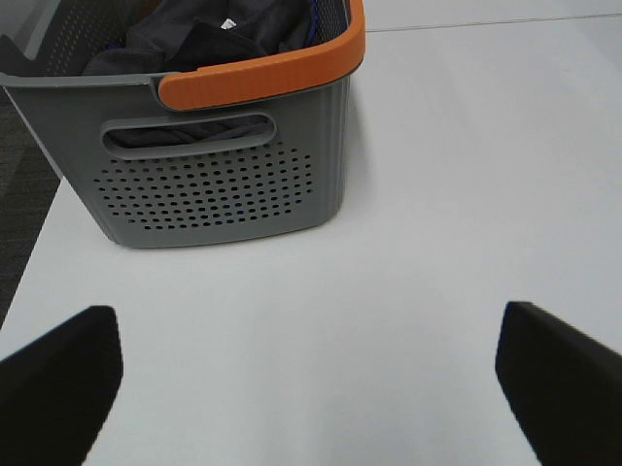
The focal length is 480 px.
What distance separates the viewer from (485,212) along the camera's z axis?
1.518ft

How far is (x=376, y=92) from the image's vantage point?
1.957 ft

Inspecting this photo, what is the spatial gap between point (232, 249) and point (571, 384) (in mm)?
375

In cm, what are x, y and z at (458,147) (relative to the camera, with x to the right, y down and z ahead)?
(16.3, -7.1, 52.5)

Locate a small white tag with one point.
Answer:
(228, 21)

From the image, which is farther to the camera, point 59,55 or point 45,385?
point 59,55

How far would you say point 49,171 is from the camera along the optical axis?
1.50 m

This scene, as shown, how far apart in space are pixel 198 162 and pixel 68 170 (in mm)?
100

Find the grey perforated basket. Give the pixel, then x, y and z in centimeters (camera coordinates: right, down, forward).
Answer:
[224,194], at (-6.9, -1.4, 39.2)

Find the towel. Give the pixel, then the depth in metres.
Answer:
[195, 44], 0.494 metres

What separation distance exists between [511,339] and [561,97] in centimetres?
54.8

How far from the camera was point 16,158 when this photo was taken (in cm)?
154.2

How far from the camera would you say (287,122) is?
13.57 inches

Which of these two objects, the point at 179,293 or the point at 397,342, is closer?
the point at 397,342

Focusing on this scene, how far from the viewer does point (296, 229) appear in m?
0.46

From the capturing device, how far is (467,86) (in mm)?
596

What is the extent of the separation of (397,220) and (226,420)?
23.2cm

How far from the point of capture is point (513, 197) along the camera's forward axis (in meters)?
0.47

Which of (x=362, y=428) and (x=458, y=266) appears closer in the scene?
(x=362, y=428)

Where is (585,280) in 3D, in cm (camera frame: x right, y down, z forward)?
(23.3, 5.8, 40.9)
